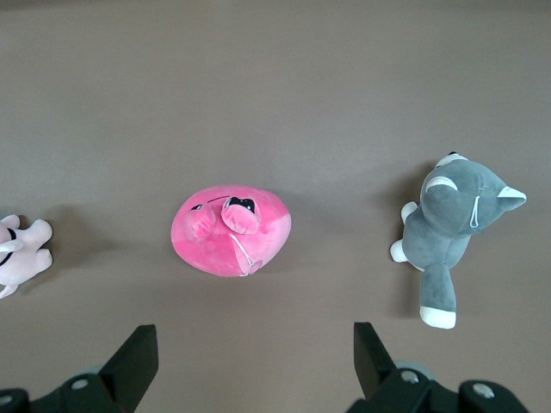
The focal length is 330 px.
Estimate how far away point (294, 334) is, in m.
0.618
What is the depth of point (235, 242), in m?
0.465
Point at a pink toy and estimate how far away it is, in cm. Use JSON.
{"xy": [230, 228], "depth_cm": 45.3}
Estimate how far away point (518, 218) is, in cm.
60.9
